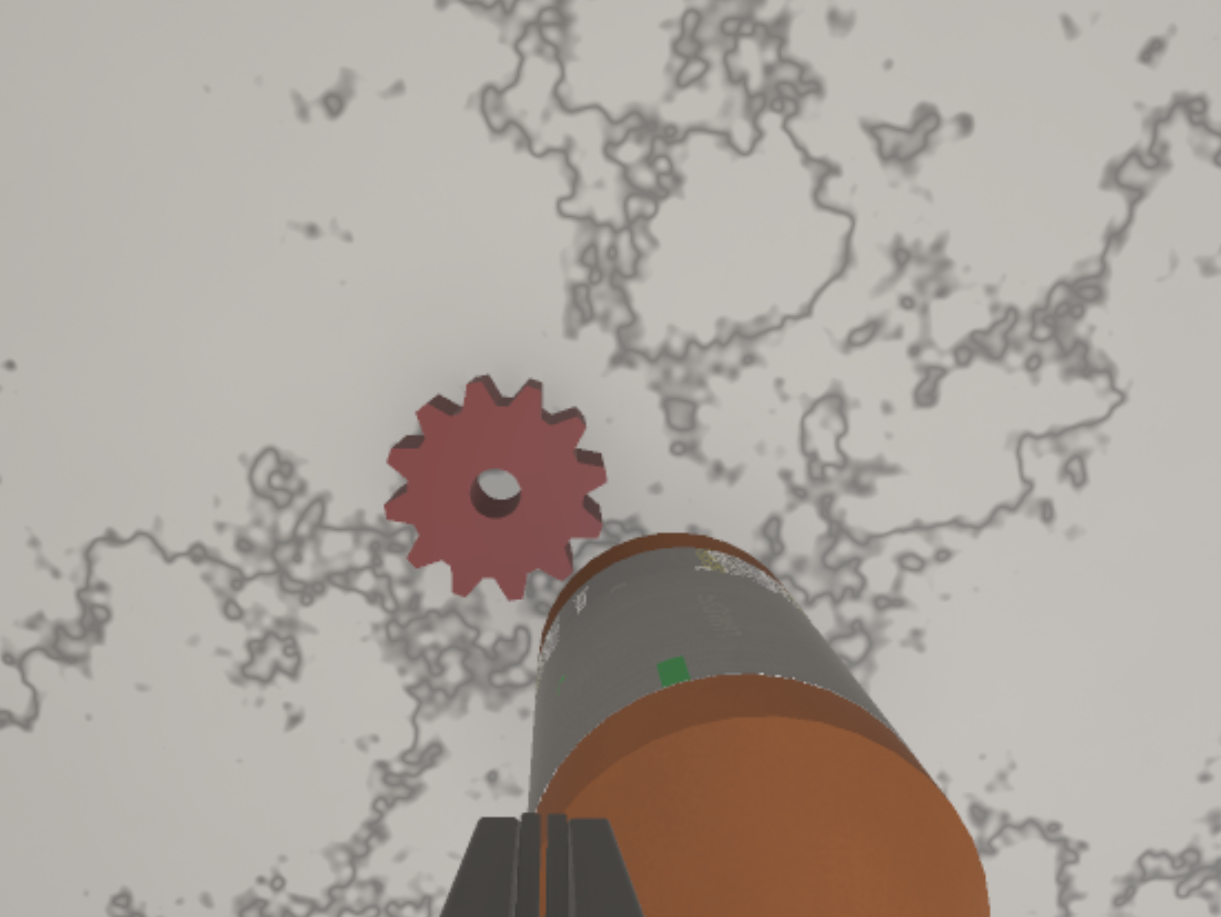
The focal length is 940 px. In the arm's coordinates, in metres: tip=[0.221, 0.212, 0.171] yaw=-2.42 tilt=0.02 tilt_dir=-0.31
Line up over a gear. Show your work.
Gear: at (482, 518)
Where the gripper would land: (553, 563)
Gap right in the picture ~ -0.016 m
Gap up in the picture ~ 0.010 m
Picture right, in the arm's axes = (cos(yaw), sin(yaw)) = (cos(-2.42), sin(-2.42)) = (-0.751, -0.661)
Picture up, in the arm's axes = (-sin(yaw), cos(yaw)) = (0.661, -0.751)
Move = gap right * picture right + gap up * picture up = -0.016 * (-0.751, -0.661) + 0.010 * (0.661, -0.751) = (0.019, 0.003) m
Goal = tip + move = (0.221, 0.212) + (0.019, 0.003) = (0.240, 0.215) m
Length of the move = sqrt(0.019**2 + 0.003**2) = 0.019 m
Lined up before the move (within 0.02 m)? 0.019 < 0.02, so yes
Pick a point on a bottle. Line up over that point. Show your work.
Bottle: at (758, 818)
Where the gripper would land: (553, 563)
Gap right in the picture ~ 0.028 m
Gap up in the picture ~ -0.006 m
Picture right, in the arm's axes = (cos(yaw), sin(yaw)) = (cos(-2.42), sin(-2.42)) = (-0.751, -0.661)
Picture up, in the arm's axes = (-sin(yaw), cos(yaw)) = (0.661, -0.751)
Move = gap right * picture right + gap up * picture up = 0.028 * (-0.751, -0.661) + (-0.006) * (0.661, -0.751) = (-0.025, -0.014) m
Goal = tip + move = (0.221, 0.212) + (-0.025, -0.014) = (0.196, 0.198) m
Length of the move = sqrt((-0.025)**2 + (-0.014)**2) = 0.029 m
Lined up before the move (within 0.02 m)? 0.029 >= 0.02, so no
